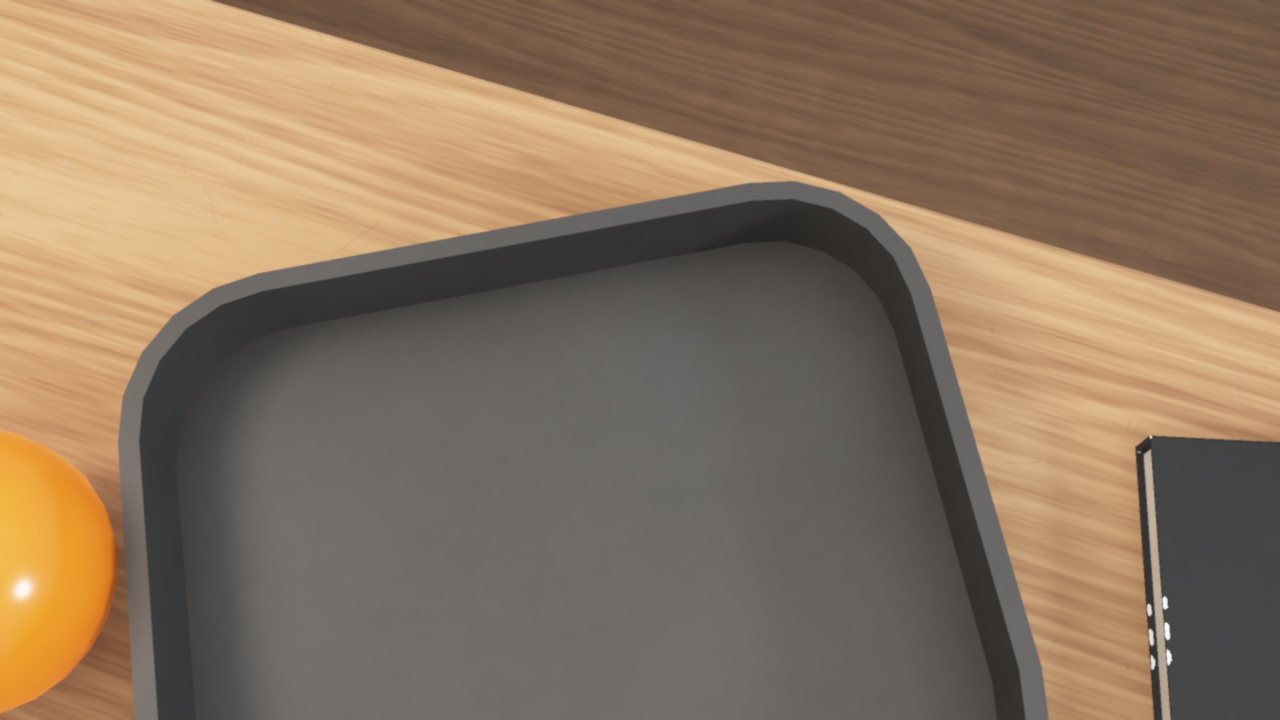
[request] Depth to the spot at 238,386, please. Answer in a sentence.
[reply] In camera coordinates, the spot at 238,386 has a depth of 39.6 cm.
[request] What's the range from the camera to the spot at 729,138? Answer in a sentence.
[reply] Along the camera's viewing axis, the spot at 729,138 is 143.8 cm out.
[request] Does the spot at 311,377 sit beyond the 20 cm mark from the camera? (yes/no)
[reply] Yes
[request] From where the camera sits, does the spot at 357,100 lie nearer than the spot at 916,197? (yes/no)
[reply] Yes
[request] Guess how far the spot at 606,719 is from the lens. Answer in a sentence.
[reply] The spot at 606,719 appears at a camera distance of 36.1 cm.
